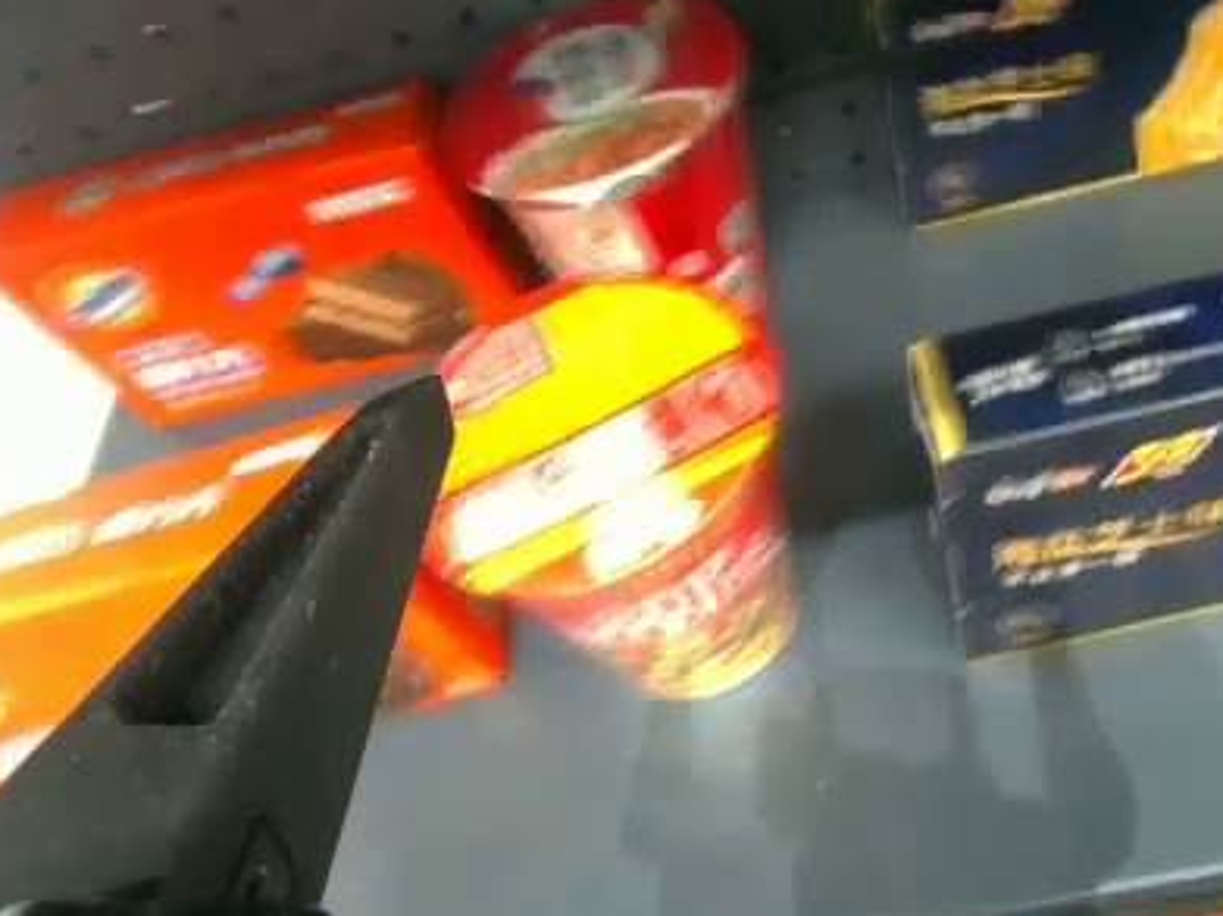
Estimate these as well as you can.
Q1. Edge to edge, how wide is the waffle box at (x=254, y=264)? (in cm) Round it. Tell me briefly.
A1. Width-wise, the waffle box at (x=254, y=264) comes in at 11 cm.

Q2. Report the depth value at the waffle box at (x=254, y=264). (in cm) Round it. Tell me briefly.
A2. The distance from the camera to the waffle box at (x=254, y=264) is 38 cm.

